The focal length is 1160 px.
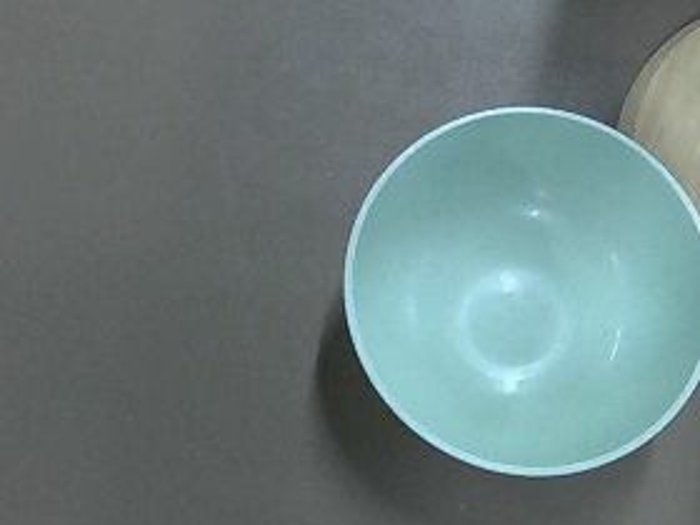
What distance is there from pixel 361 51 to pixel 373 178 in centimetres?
5.6

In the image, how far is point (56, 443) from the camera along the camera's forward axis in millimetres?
450

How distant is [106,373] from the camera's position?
457 mm

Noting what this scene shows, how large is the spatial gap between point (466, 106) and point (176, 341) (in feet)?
0.50

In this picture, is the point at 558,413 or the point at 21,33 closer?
the point at 558,413

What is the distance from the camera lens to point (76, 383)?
456 millimetres

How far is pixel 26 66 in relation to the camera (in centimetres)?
48.5

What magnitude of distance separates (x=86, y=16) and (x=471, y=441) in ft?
0.79

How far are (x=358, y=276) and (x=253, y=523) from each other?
0.350 ft

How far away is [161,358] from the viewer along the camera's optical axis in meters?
0.46

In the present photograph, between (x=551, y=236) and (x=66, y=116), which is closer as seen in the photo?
(x=551, y=236)

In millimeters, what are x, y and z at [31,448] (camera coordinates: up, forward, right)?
(-71, 450, -121)

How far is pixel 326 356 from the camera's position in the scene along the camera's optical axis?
45.8cm

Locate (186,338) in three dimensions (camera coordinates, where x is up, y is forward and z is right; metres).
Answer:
(-0.030, 0.460, -0.064)

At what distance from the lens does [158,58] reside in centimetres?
48.6

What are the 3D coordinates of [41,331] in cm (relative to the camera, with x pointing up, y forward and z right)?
(-2.7, 46.0, -12.0)

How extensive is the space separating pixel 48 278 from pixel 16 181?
0.141ft

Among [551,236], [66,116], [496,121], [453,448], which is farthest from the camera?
[66,116]

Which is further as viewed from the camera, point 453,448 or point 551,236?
point 551,236

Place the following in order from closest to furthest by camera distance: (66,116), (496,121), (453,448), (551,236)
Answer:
(453,448)
(496,121)
(551,236)
(66,116)

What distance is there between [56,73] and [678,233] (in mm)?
259

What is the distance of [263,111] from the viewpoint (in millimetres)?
481

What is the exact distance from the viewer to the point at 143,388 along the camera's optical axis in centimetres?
45.5
